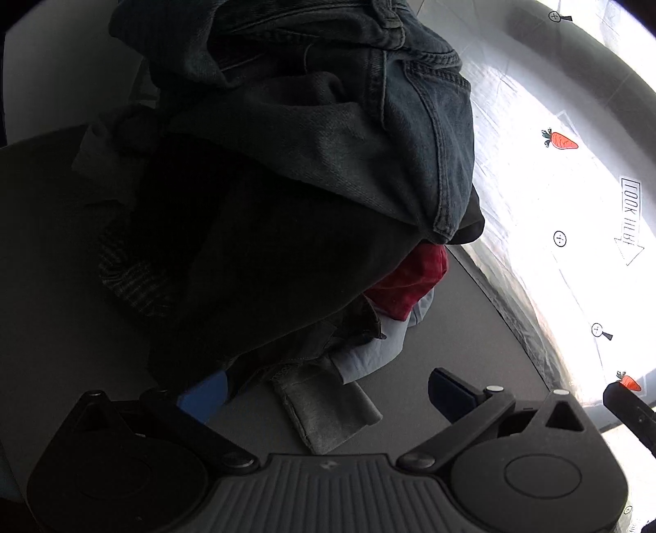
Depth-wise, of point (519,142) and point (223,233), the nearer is point (223,233).
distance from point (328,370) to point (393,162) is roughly 20.2 cm
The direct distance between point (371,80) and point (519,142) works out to 48.1 cm.
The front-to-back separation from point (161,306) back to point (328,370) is 5.1 cm.
